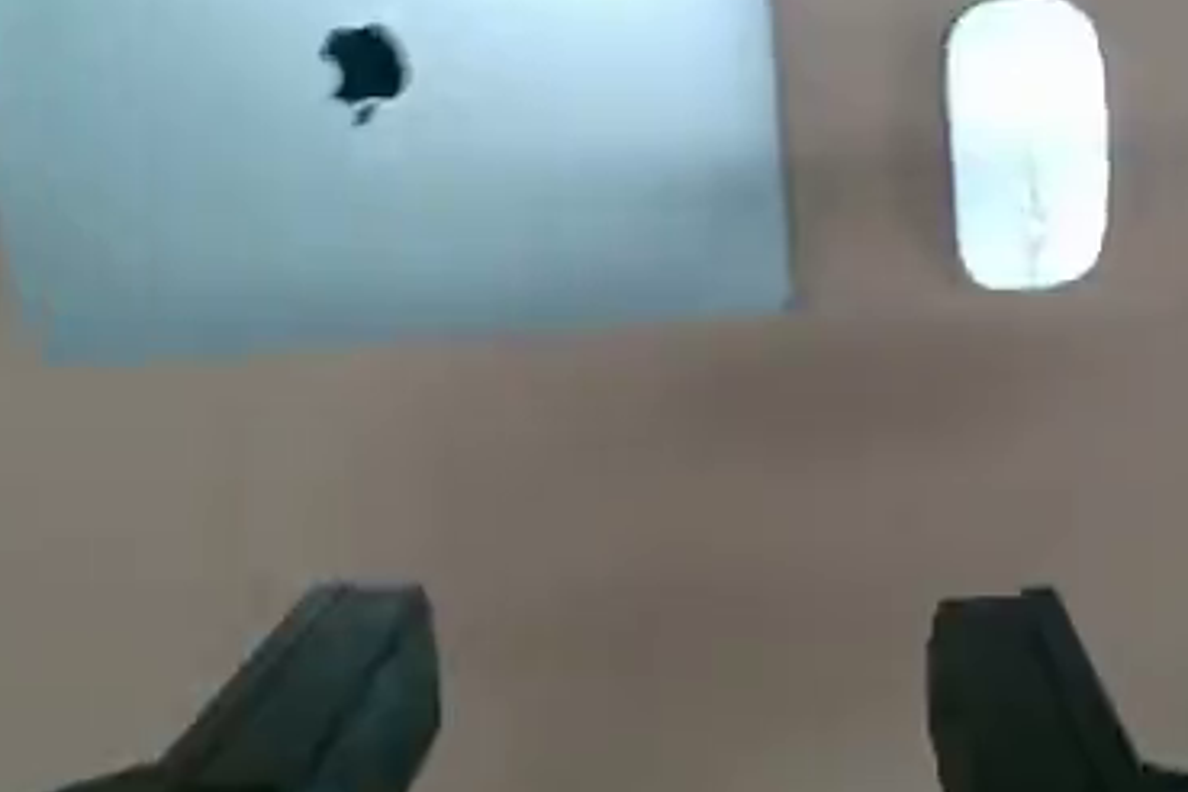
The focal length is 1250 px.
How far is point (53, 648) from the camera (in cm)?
52.9
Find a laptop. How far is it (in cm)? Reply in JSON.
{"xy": [387, 59], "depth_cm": 46.8}
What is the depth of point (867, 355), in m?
0.502
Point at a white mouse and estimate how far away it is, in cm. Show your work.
Location: (1025, 82)
Edges: (951, 143), (1109, 143)
Size in the image = 1109 − 951 = 158 px
Physical size ≈ 6.0 cm
Distance from the camera = focal length × physical size / size in the image = 1250 × 6.0 / 158 = 47.5 cm
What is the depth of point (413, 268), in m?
0.487
